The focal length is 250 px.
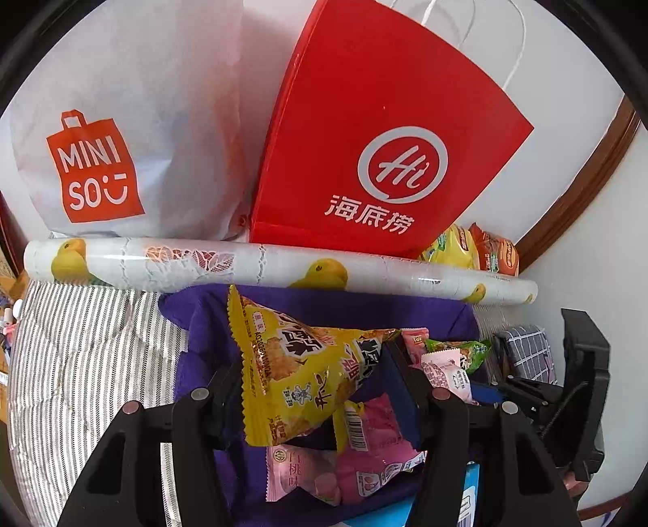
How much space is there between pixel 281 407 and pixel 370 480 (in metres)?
0.139

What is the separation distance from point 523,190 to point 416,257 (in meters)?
0.354

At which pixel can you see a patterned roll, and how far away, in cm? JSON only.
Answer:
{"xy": [263, 264], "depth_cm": 20.3}

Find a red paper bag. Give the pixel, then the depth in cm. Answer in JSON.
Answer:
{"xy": [364, 134], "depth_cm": 16.2}

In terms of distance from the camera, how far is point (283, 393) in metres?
0.083

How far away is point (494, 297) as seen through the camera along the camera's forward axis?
346mm

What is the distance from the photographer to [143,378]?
0.540 ft

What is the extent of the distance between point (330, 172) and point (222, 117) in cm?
10.1

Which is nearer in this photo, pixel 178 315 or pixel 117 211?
pixel 117 211

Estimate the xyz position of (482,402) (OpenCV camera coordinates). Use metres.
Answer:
(0.163, 0.120, 0.188)

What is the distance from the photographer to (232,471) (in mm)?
134

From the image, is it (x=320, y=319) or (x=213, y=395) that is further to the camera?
(x=320, y=319)

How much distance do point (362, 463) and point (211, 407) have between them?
141mm

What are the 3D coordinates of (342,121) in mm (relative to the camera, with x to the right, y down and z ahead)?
(17, -115, 151)

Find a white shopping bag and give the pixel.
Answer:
(121, 121)

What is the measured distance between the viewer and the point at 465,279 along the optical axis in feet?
0.977

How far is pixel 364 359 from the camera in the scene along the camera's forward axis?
10.6cm

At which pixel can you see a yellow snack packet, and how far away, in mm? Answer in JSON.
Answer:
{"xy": [299, 365], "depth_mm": 91}

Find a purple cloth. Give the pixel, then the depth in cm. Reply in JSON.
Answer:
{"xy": [202, 324], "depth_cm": 17.7}

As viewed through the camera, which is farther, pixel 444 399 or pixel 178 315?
pixel 178 315

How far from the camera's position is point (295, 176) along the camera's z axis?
19.4cm

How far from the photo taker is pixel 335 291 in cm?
23.8
